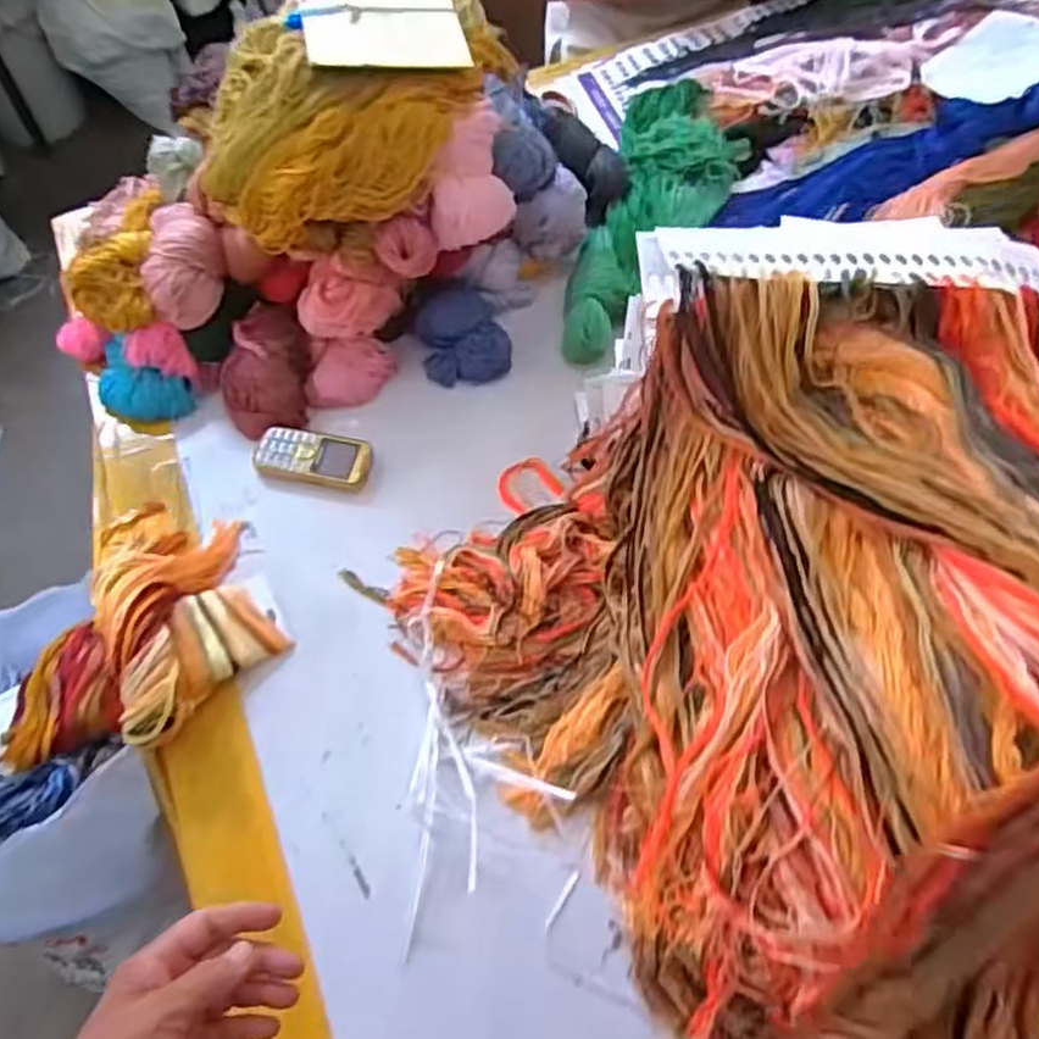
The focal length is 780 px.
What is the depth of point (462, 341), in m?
0.839
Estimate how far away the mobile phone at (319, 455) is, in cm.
82.1
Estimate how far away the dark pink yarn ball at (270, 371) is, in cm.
84.7
